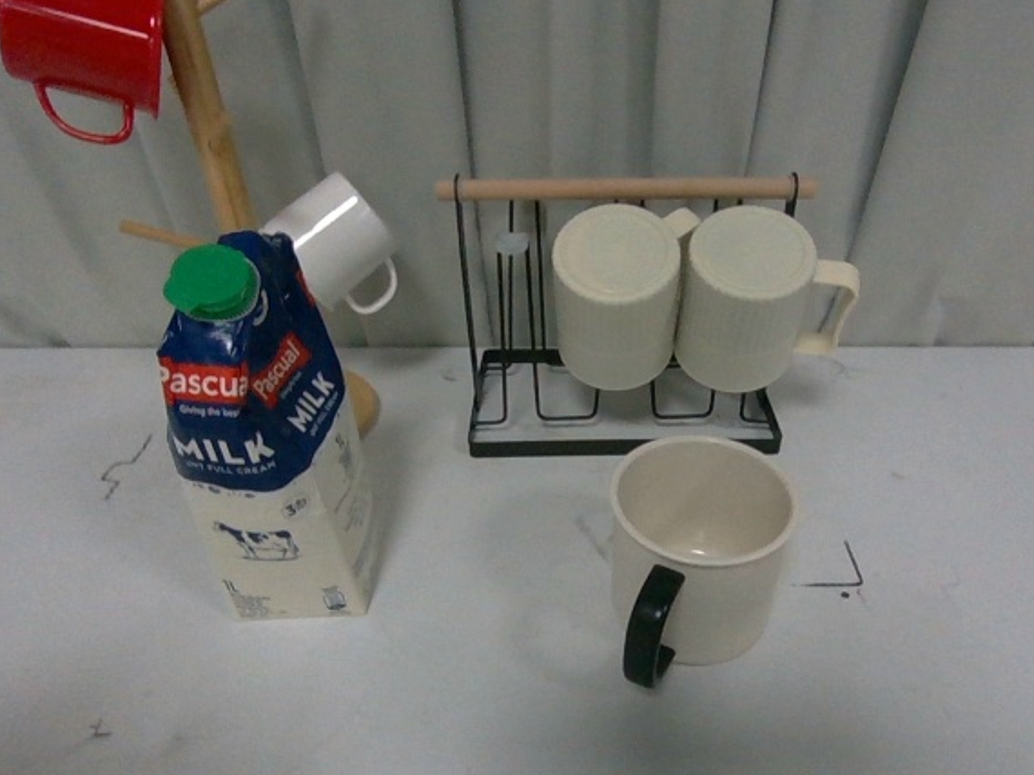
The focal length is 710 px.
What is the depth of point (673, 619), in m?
0.32
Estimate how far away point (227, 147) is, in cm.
41.9
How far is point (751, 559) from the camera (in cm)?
32.9
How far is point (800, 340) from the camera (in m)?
0.47
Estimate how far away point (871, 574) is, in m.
0.43
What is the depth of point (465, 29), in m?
0.47
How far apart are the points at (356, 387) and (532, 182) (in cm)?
22.0
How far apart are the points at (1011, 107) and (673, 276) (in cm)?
27.7
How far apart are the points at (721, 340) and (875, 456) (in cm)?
21.4
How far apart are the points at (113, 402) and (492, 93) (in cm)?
39.1
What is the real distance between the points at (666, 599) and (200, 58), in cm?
38.5
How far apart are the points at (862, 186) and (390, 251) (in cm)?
35.6
